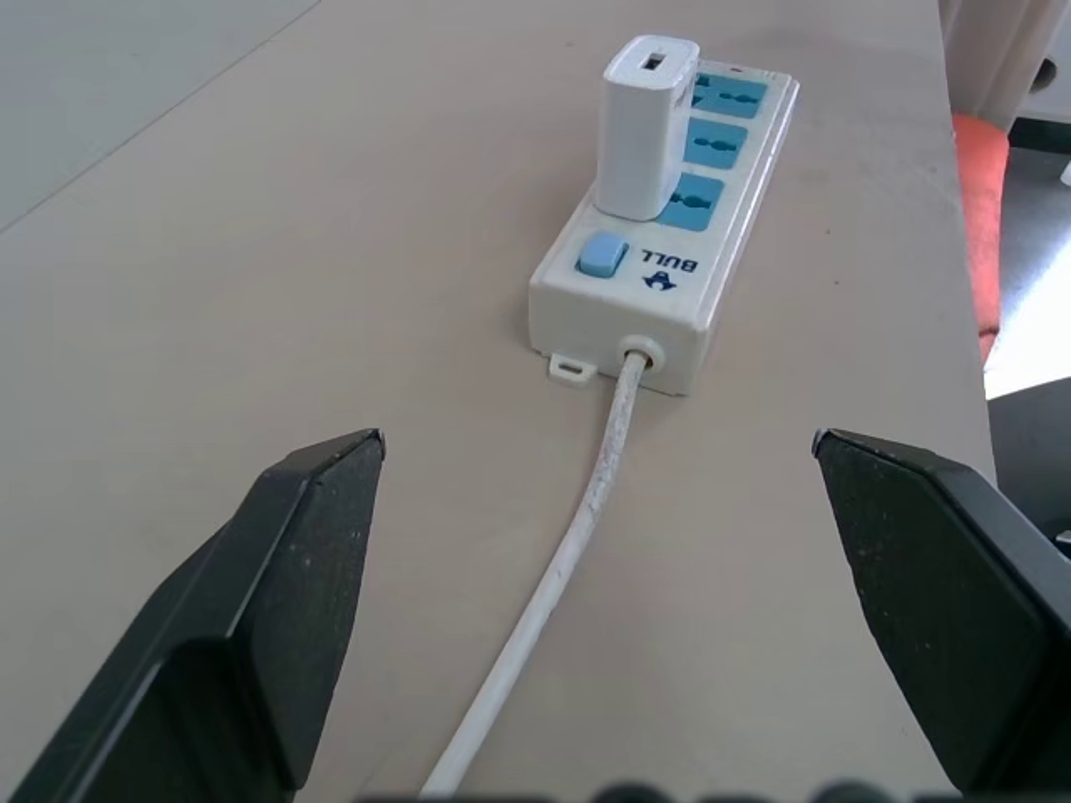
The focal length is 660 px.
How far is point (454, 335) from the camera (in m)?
0.23
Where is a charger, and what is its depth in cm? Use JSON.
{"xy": [645, 131], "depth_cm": 19.3}
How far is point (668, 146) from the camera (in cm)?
19.8
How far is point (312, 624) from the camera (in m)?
0.07
